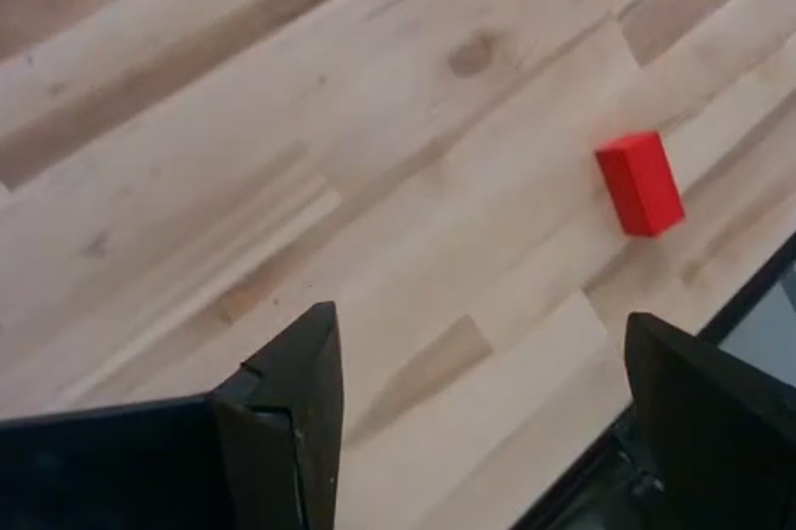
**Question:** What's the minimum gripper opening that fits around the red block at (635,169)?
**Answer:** around 38 mm

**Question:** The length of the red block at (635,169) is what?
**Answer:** around 62 mm

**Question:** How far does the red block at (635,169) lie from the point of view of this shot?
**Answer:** around 327 mm

